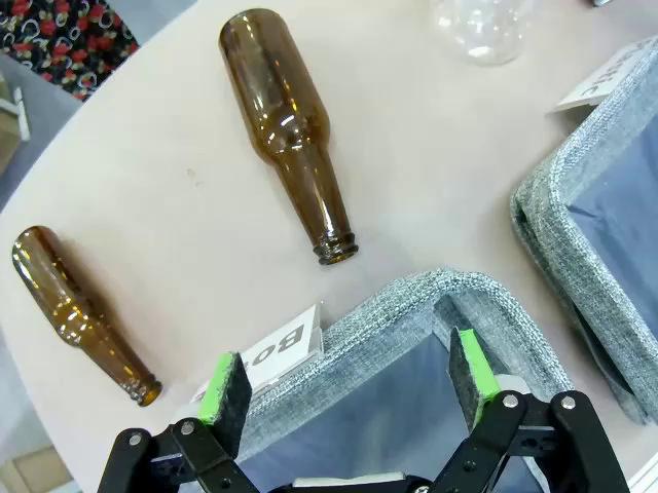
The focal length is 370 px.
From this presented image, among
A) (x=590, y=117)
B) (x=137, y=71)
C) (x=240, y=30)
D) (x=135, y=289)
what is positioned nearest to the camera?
(x=590, y=117)

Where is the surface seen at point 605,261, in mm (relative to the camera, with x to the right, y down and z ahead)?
(198, 7, 215)

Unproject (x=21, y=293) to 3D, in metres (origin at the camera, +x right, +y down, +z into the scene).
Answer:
(-0.330, 0.044, 0.300)

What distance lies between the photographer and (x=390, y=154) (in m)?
0.255

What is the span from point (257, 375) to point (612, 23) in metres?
0.432

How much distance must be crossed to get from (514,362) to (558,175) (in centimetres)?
9.9

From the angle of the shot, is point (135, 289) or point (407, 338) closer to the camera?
point (407, 338)

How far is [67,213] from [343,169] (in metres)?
0.267

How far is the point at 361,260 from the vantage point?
250 millimetres

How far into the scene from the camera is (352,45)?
26.9cm

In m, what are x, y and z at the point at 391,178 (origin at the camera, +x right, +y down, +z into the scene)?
(0.043, -0.052, 0.253)

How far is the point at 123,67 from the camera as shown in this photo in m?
0.305

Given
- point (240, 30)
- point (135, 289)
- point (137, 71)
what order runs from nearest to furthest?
1. point (240, 30)
2. point (135, 289)
3. point (137, 71)

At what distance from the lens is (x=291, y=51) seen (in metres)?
0.231

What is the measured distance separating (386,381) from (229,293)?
126 mm

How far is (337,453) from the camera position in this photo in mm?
235

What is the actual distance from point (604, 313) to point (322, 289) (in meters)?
0.178

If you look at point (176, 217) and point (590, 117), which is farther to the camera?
point (176, 217)

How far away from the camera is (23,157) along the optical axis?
1.207 m

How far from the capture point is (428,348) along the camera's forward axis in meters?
0.234

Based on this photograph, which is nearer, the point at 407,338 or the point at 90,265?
the point at 407,338

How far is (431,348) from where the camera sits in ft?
0.768

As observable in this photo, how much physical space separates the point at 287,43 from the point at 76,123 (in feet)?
0.803
